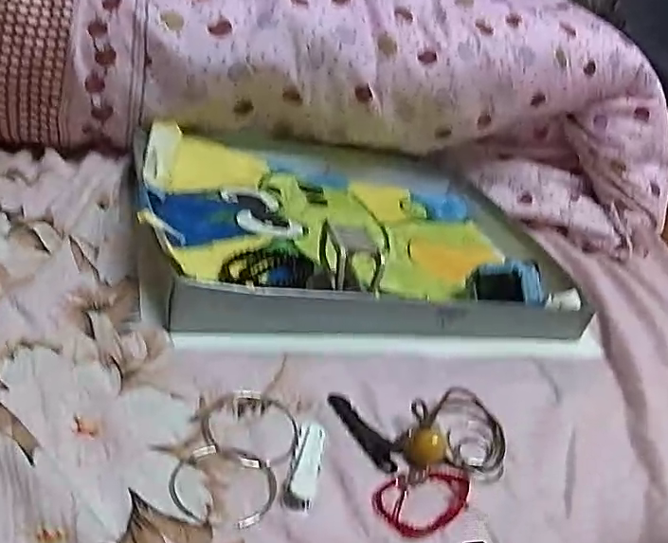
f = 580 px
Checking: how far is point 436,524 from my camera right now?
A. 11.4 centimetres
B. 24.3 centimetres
B. 24.3 centimetres
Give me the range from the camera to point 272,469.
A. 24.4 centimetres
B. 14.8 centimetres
A. 24.4 centimetres
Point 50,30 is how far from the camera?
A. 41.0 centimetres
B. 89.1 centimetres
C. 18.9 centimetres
A. 41.0 centimetres
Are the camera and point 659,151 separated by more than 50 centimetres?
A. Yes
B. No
A. Yes
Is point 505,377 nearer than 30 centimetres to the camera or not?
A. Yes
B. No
B. No
